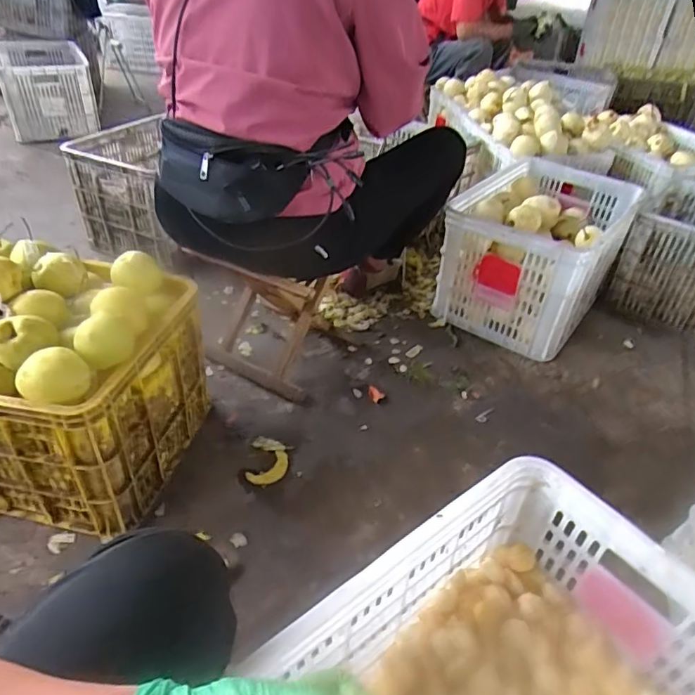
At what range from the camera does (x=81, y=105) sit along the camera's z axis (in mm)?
2380

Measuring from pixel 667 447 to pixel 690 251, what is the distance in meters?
0.585

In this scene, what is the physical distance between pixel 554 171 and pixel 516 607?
4.558ft

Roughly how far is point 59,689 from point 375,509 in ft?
2.330

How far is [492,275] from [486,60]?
1.682 metres

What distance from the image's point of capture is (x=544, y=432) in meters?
1.110

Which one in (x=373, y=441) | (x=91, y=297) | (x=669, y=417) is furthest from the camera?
(x=669, y=417)

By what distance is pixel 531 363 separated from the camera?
130.6 centimetres

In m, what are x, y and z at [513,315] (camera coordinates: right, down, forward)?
(0.419, -0.080, 1.314)

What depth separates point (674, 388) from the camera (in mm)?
1267

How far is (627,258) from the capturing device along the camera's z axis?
1.464m

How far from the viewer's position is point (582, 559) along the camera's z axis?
63.9cm

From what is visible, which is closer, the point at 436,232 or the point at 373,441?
the point at 373,441

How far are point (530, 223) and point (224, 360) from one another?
0.830m

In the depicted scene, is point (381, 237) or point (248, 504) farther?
point (381, 237)

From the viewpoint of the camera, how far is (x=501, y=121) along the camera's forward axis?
192.6 centimetres

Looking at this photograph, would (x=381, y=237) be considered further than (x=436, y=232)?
No

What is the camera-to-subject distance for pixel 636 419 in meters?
1.205

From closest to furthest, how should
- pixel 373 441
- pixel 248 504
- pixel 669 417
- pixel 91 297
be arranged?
pixel 91 297 < pixel 248 504 < pixel 373 441 < pixel 669 417

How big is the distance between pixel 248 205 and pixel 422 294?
2.596 feet

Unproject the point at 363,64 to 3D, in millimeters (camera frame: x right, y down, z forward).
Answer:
(26, -462, 847)

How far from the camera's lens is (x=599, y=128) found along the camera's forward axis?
5.886ft

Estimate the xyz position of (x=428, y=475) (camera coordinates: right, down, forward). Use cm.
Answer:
(15.7, 24.8, 100.9)
